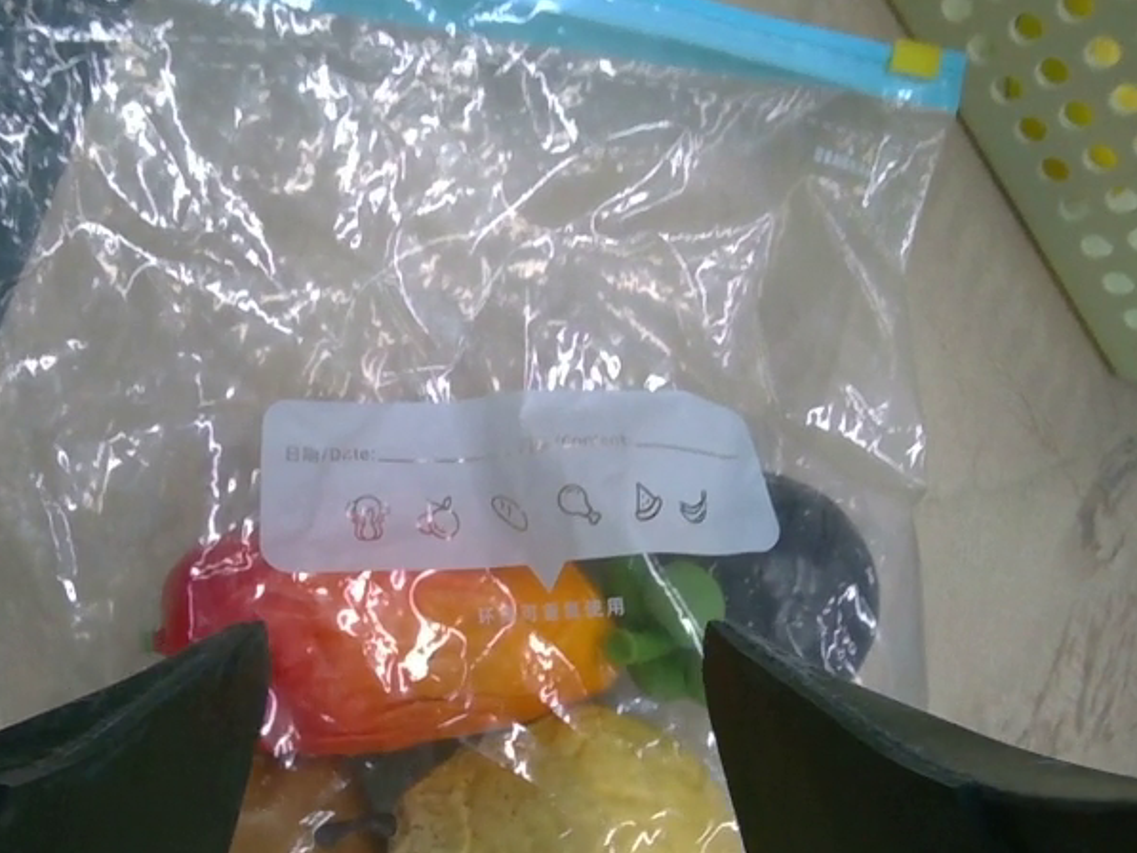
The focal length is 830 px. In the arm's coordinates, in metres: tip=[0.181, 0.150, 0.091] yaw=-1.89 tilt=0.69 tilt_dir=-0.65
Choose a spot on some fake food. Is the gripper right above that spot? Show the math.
Fake food: at (408, 657)
Spot straight below the gripper: (440, 577)
Error right in the image ≈ -0.008 m
Error up in the image ≈ -0.016 m
Image right, in the arm's axes = (cos(yaw), sin(yaw)) = (cos(-1.89), sin(-1.89)) = (-0.314, -0.949)
Image up, in the arm's axes = (-sin(yaw), cos(yaw)) = (0.949, -0.314)
Move = error right * image right + error up * image up = -0.008 * (-0.314, -0.949) + (-0.016) * (0.949, -0.314) = (-0.013, 0.013) m
Target = tip + move = (0.181, 0.150) + (-0.013, 0.013) = (0.168, 0.163) m
Length of the move = sqrt((-0.013)^2 + 0.013^2) = 0.018 m
Lined up (within 0.02 m)? 0.018 < 0.02, so yes
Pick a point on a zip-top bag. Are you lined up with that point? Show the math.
Zip-top bag: at (435, 263)
Spot straight below the gripper: (440, 577)
Error right in the image ≈ 0.011 m
Error up in the image ≈ 0.073 m
Image right, in the arm's axes = (cos(yaw), sin(yaw)) = (cos(-1.89), sin(-1.89)) = (-0.314, -0.949)
Image up, in the arm's axes = (-sin(yaw), cos(yaw)) = (0.949, -0.314)
Move = error right * image right + error up * image up = 0.011 * (-0.314, -0.949) + 0.073 * (0.949, -0.314) = (0.066, -0.033) m
Target = tip + move = (0.181, 0.150) + (0.066, -0.033) = (0.247, 0.117) m
Length of the move = sqrt(0.066^2 + (-0.033)^2) = 0.074 m
Lined up (within 0.02 m)? 0.074 >= 0.02, so no
